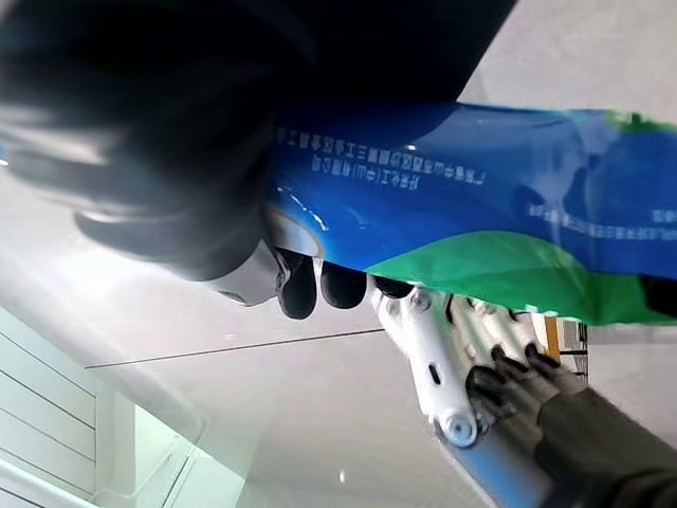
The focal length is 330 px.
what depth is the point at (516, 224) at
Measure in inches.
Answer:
3.2 inches, roughly.
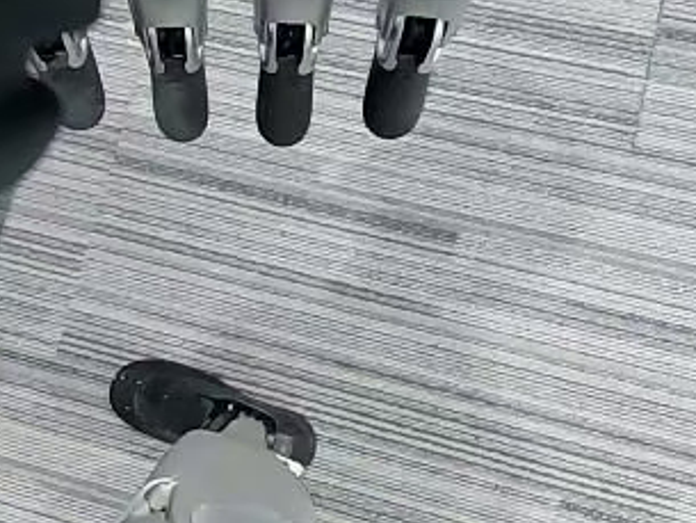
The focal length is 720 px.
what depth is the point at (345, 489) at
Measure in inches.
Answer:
24.0 inches, roughly.
